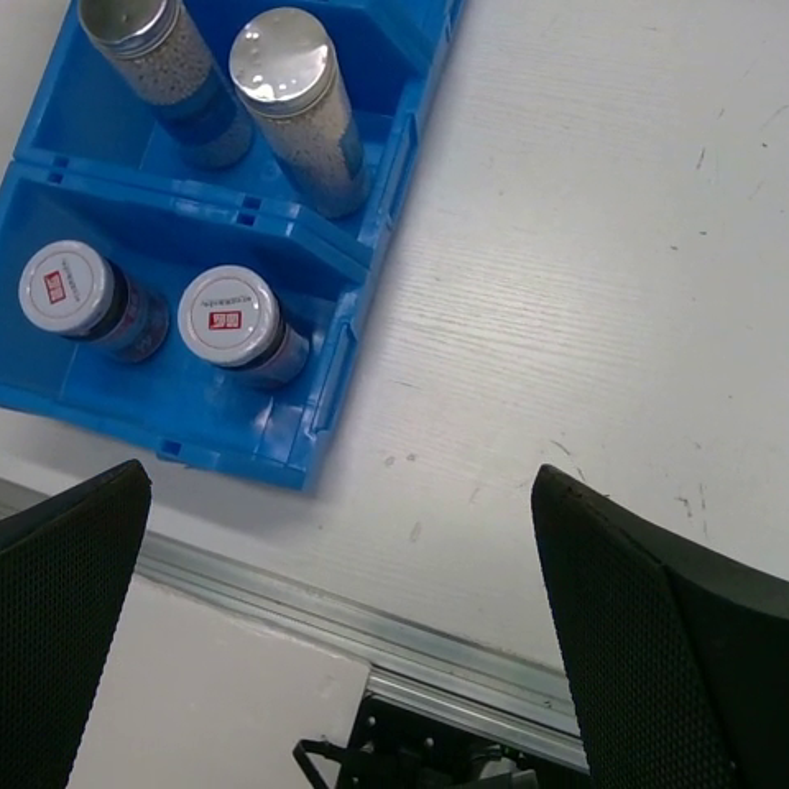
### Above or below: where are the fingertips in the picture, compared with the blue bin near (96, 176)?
Below

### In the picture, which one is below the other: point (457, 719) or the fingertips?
Point (457, 719)

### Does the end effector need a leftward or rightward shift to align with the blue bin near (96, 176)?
Left

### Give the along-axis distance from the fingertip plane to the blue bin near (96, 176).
Around 0.281 m

